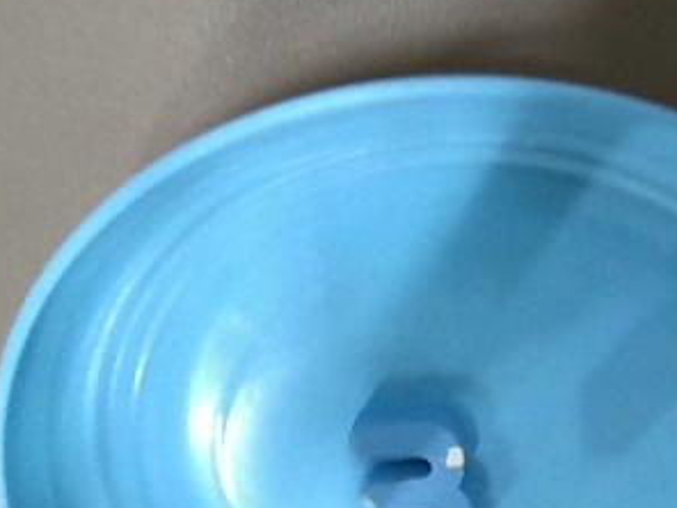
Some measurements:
From the lens, the point at <401, 383> is about 7.3 inches away.
In this photo, of the point at <67, 145> and the point at <623, 271>, the more distant one is the point at <67, 145>.
The segment joining the point at <357, 477> and the point at <616, 60> has a length of 4.1 inches.
The real-world distance between the blue plate near <83, 287> and the point at <67, 145> is approximately 1.2 inches.
The range from the camera to the point at <360, 236> is 6.7 inches.
The point at <357, 477> has a depth from the camera of 7.8 inches.
From the point at <360, 236> to the point at <401, 383> it is 1.4 inches.
The blue plate near <83, 287> lies at roughly 7.0 inches from the camera.
